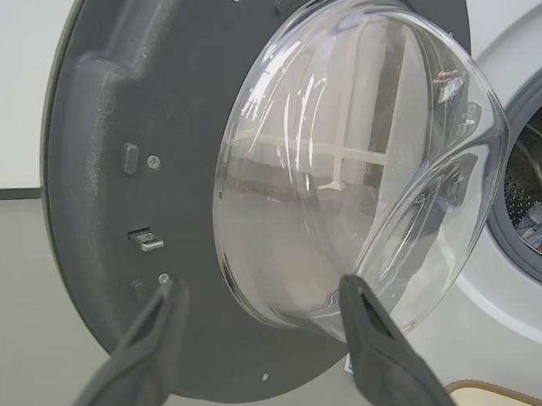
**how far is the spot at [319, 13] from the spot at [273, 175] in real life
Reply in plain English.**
The direct distance between the spot at [273, 175] and the spot at [319, 13] works out to 3.7 inches.

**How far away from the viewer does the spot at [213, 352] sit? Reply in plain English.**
In camera coordinates, the spot at [213, 352] has a depth of 9.4 inches.

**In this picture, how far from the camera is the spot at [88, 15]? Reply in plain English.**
The camera is separated from the spot at [88, 15] by 6.2 inches.

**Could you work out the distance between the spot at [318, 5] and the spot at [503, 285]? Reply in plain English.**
The real-world distance between the spot at [318, 5] and the spot at [503, 285] is approximately 18.3 inches.

